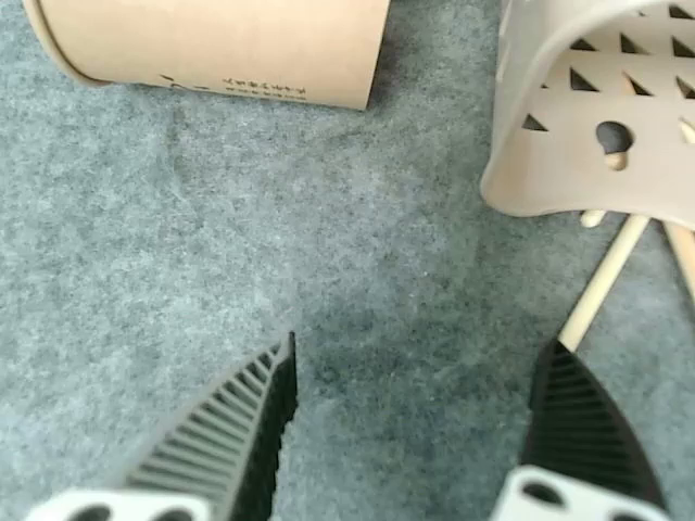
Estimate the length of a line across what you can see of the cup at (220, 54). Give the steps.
Physical size ≈ 8.3 cm
Opposite edges: (49, 54), (378, 54)
Size in the image = 378 - 49 = 329 px
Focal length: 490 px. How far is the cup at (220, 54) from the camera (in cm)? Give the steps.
Depth = focal length · physical size / size in the image = 490 · 8.3 / 329 = 12.4 cm
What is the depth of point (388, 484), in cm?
13.3
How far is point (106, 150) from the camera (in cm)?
15.3
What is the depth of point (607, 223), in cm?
14.4
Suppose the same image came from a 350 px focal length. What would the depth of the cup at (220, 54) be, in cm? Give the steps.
Depth = focal length · physical size / size in the image = 350 · 8.3 / 329 = 8.8 cm
